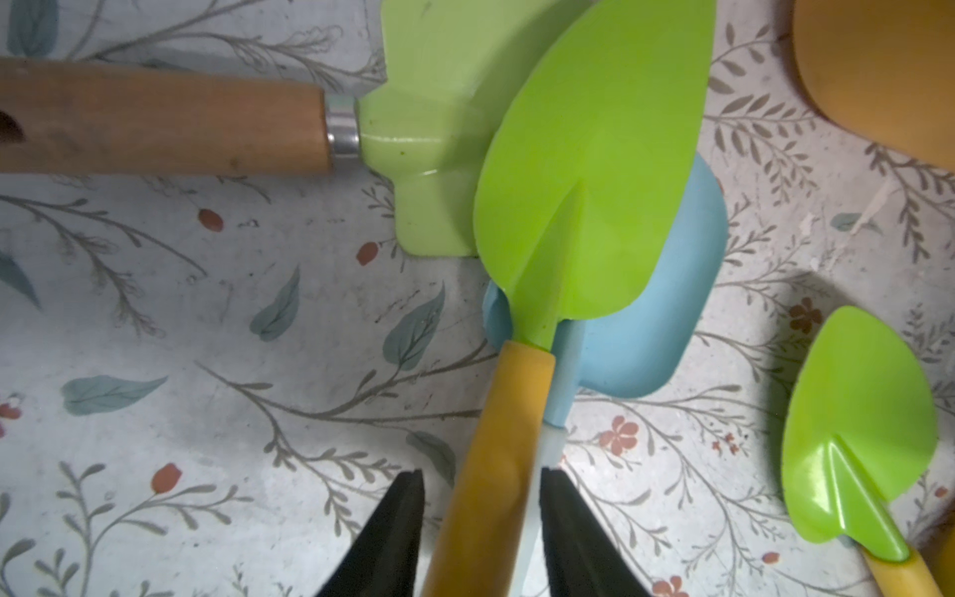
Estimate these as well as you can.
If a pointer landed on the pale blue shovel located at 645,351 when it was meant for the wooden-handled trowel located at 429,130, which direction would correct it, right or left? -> Left.
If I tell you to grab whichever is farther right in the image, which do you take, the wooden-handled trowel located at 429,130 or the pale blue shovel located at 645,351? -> The pale blue shovel.
